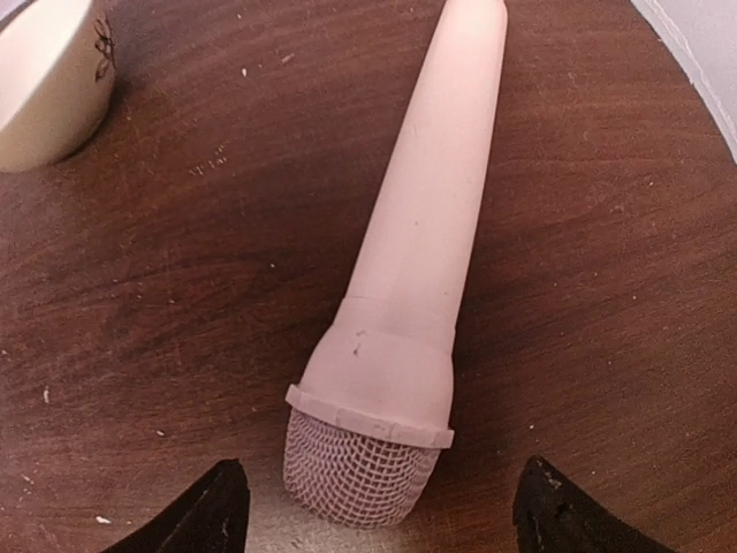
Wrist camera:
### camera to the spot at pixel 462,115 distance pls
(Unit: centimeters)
That's 12.7 centimeters.

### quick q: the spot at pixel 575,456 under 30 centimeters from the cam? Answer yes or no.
yes

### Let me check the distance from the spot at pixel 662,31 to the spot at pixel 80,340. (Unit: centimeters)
38.4 centimeters or so.

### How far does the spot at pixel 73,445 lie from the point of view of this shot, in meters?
Its depth is about 0.138 meters.

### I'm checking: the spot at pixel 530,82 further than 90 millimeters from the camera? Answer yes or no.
yes

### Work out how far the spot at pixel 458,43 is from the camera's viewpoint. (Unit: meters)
Maybe 0.139 meters.

